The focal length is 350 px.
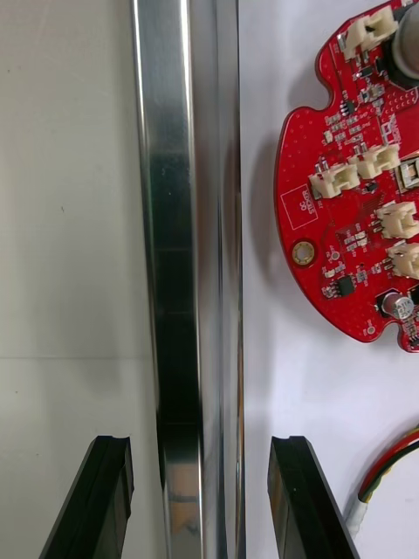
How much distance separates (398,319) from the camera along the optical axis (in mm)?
90

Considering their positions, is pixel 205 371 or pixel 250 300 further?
pixel 250 300

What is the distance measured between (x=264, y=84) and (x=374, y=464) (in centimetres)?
13.2

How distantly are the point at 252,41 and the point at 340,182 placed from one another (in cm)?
4.3

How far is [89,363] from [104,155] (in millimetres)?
68

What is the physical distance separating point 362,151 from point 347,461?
0.351ft

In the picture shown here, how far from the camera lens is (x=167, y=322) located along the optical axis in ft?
0.250

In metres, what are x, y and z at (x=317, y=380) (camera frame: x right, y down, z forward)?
(0.039, 0.034, 0.115)

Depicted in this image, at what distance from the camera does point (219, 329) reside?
0.282ft

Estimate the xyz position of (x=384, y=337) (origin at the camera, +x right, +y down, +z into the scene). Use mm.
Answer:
(59, 19, 110)

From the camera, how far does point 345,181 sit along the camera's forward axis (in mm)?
79

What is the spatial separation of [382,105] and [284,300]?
0.057m

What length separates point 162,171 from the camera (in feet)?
0.222

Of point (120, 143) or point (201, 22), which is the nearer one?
point (201, 22)

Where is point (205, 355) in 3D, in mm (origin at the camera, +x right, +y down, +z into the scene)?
(1, 18, 81)

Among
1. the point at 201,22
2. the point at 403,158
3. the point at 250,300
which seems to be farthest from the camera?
the point at 250,300

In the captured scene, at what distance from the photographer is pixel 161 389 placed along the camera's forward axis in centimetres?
8.1

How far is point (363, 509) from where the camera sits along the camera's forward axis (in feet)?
0.416

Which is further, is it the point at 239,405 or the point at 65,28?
the point at 239,405

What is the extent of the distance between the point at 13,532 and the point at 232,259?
0.145 meters

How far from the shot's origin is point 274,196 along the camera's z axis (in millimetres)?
84

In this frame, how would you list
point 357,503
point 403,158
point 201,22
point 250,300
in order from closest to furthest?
point 201,22 < point 403,158 < point 250,300 < point 357,503

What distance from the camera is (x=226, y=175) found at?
85mm
